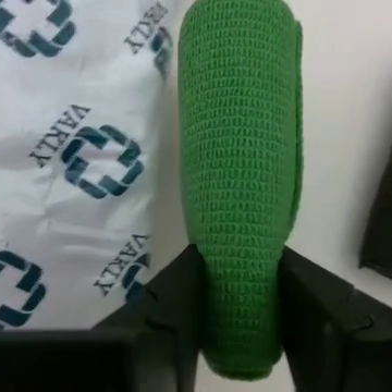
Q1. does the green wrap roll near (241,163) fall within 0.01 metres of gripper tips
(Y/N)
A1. N.

